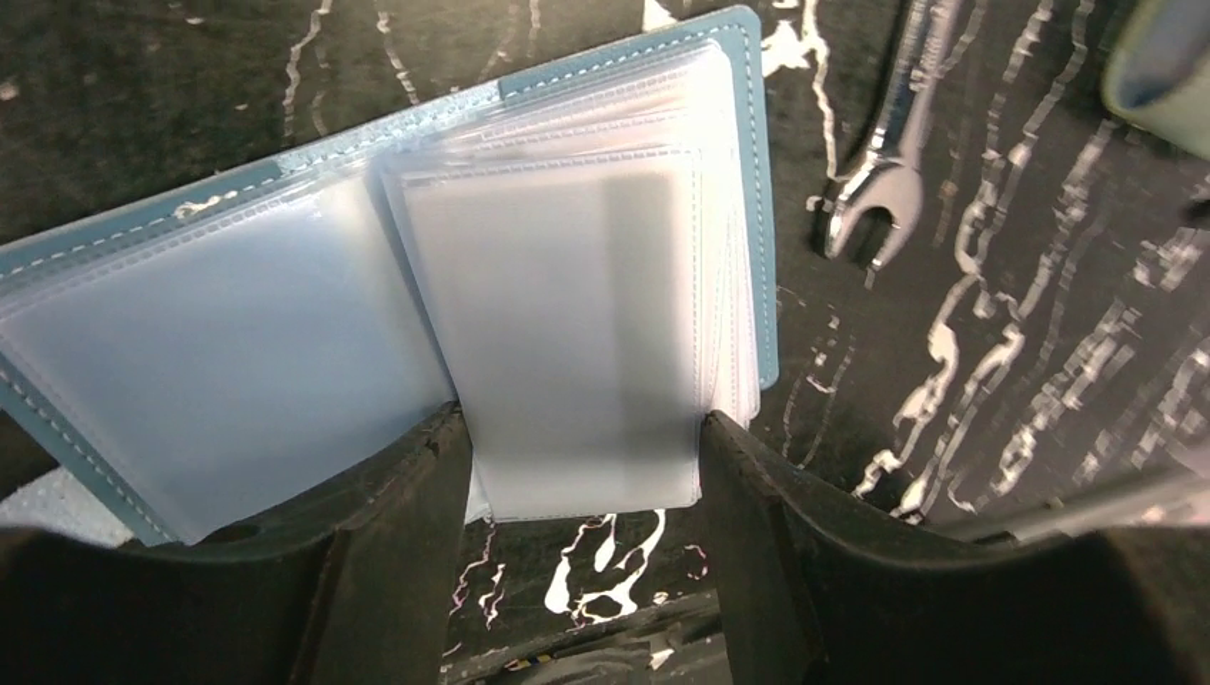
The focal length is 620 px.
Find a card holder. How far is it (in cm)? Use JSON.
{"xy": [246, 321], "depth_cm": 11.3}
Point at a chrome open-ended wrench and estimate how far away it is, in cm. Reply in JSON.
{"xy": [879, 184], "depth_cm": 17.5}
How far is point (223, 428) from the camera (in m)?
0.12
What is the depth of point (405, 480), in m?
0.10
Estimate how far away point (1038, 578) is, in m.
0.04
